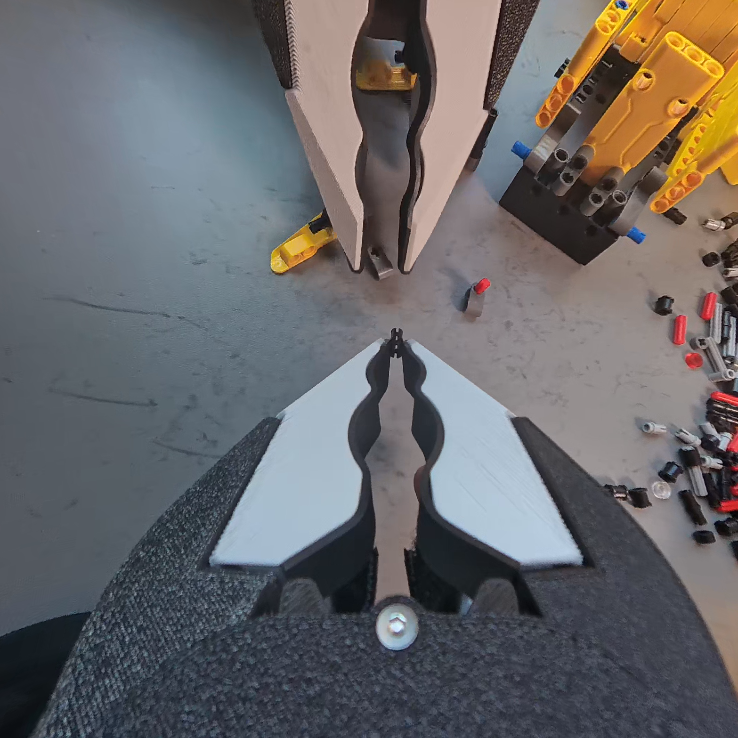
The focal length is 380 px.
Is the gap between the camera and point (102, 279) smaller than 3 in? Nope
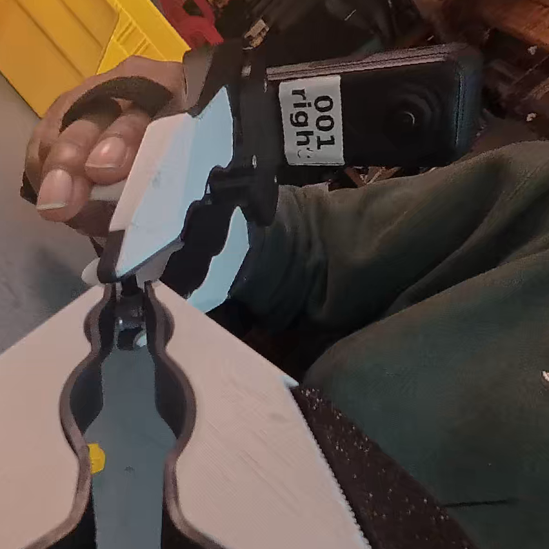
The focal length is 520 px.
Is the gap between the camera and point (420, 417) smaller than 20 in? Yep
